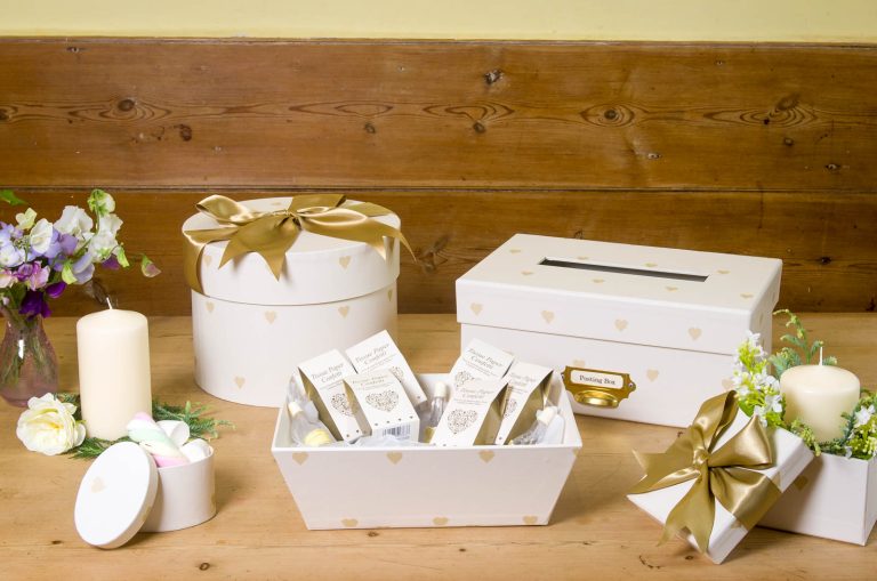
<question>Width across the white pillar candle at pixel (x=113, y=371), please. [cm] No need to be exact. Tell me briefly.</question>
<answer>Something like 7 centimeters.</answer>
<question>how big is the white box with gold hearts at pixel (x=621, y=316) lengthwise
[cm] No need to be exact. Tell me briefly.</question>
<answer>Looks like 32 centimeters.</answer>
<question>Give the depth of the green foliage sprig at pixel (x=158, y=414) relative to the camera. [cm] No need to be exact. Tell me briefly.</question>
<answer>Approximately 163 centimeters.</answer>
